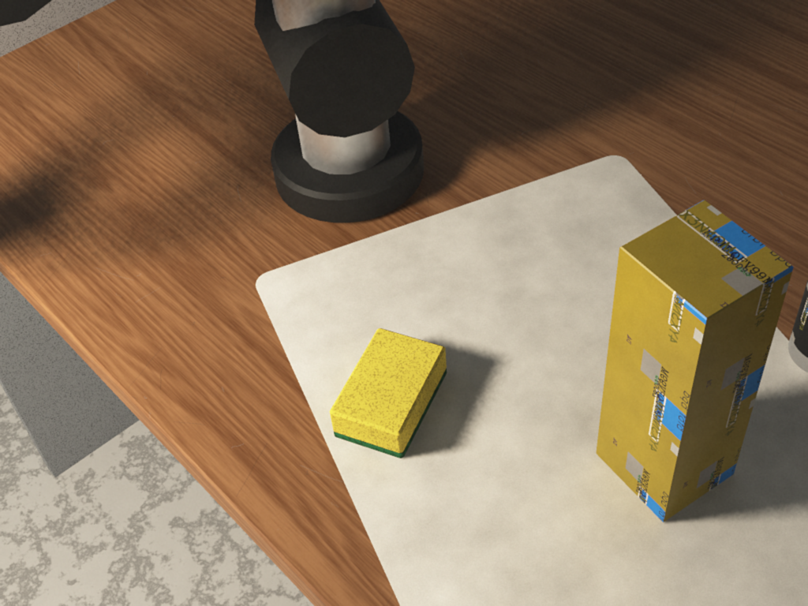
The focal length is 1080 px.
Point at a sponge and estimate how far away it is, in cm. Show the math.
Location: (389, 392)
Endpoints: (361, 445), (415, 339)
Size in the image = sqrt((415 - 361)^2 + (445 - 339)^2) = 119 px
True size ≈ 9.1 cm
Depth = focal length * true size / size in the image = 1080 * 9.1 / 119 = 82.6 cm
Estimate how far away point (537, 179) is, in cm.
97.6
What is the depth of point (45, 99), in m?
1.110
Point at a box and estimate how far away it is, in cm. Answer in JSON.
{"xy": [686, 354], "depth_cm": 61.0}
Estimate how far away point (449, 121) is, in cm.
104.1
